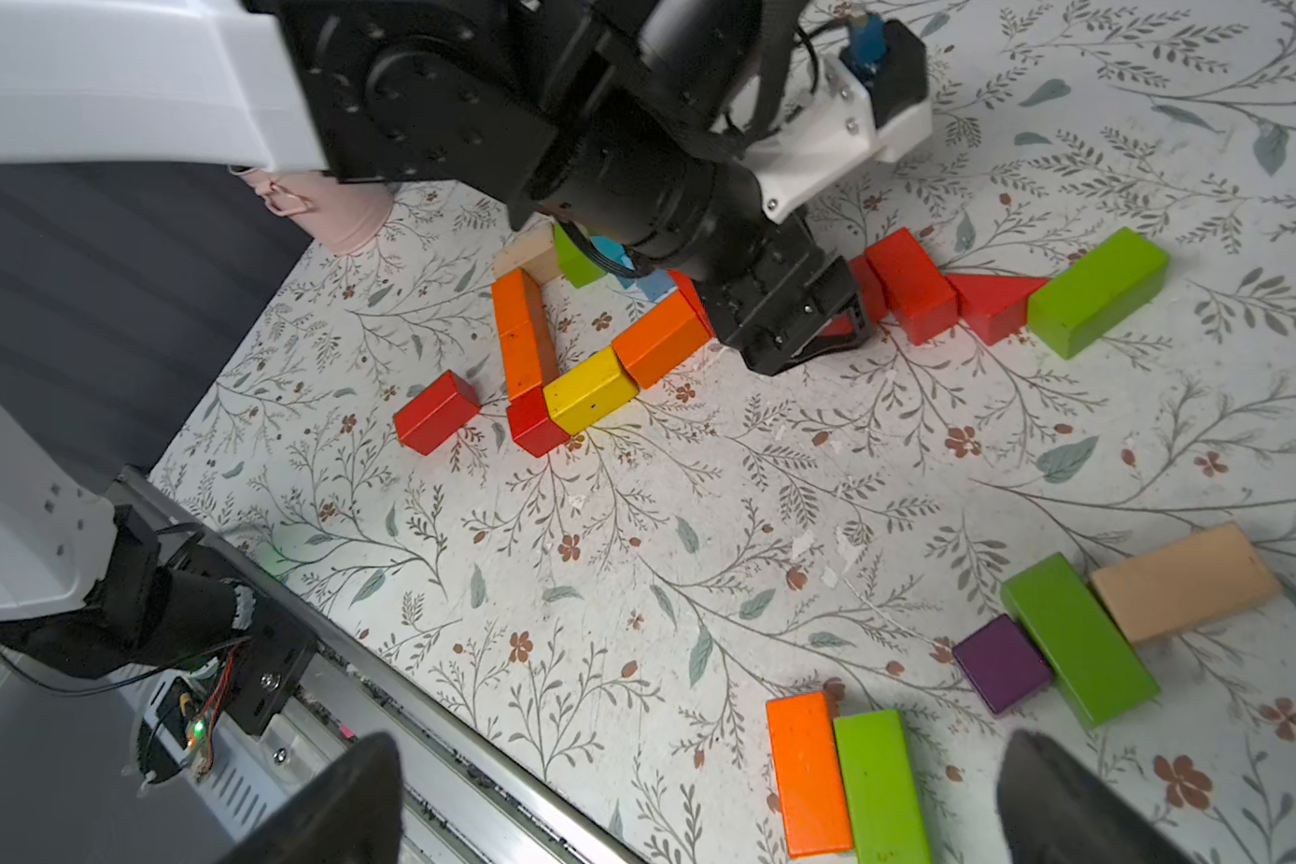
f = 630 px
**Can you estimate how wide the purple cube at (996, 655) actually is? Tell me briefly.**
Width-wise, the purple cube at (996, 655) comes in at 3.0 cm.

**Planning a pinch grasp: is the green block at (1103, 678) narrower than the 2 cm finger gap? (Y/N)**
N

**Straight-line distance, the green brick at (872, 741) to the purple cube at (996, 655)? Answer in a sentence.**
The green brick at (872, 741) and the purple cube at (996, 655) sit about 6.5 cm from each other.

